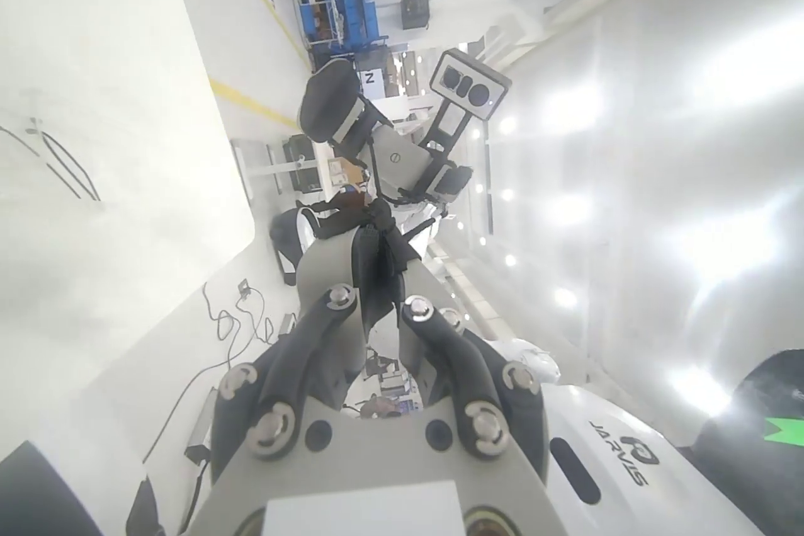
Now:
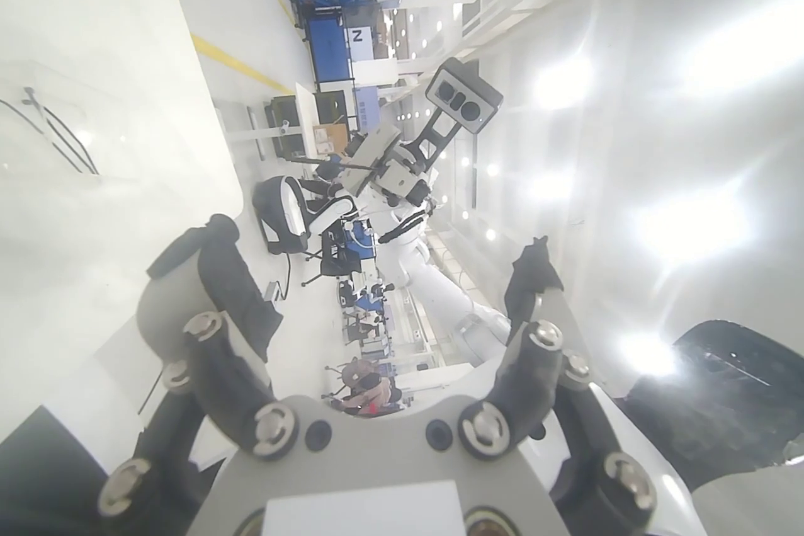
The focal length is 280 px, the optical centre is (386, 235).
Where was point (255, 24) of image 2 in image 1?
[275, 72]
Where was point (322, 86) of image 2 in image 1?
hidden
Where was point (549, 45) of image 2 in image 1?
[555, 73]
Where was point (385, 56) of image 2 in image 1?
[396, 94]
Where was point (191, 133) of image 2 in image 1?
[203, 164]
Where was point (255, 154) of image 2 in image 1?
[273, 188]
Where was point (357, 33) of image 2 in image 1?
[370, 76]
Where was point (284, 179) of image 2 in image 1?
[301, 211]
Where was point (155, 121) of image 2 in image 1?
[167, 151]
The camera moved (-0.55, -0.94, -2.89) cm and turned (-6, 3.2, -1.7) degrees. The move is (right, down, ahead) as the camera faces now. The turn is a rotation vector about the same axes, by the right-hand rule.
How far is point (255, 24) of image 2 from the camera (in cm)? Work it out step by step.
Same point in image 1: (275, 72)
Lens distortion: small
Without the rotation = (275, 72) rotated by (6, -3.2, 1.7) degrees = (253, 21)
Parallax in y = 21 - 24 = -3 px, too small to triangulate
Depth by eye ≈ 320.0 cm
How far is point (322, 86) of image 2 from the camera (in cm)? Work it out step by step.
Same point in image 1: hidden, so can't triangulate
Depth by eye ≈ 619.9 cm
